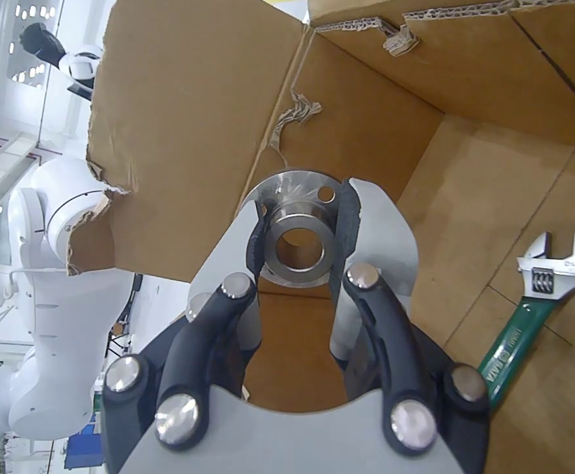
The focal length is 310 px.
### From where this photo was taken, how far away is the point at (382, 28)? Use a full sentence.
Relative to the camera, the point at (382, 28) sits at a depth of 13.6 cm.

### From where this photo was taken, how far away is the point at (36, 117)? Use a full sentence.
Relative to the camera, the point at (36, 117) sits at a depth of 569.1 cm.

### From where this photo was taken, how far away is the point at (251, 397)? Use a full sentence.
Relative to the camera, the point at (251, 397) sits at a depth of 21.3 cm.

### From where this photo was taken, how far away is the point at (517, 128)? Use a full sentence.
Relative to the camera, the point at (517, 128) sits at a depth of 20.1 cm.

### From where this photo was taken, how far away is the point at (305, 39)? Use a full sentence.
Relative to the camera, the point at (305, 39) sits at a depth of 19.6 cm.

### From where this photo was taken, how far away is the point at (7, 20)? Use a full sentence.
Relative to the camera, the point at (7, 20) sits at a depth of 490.5 cm.

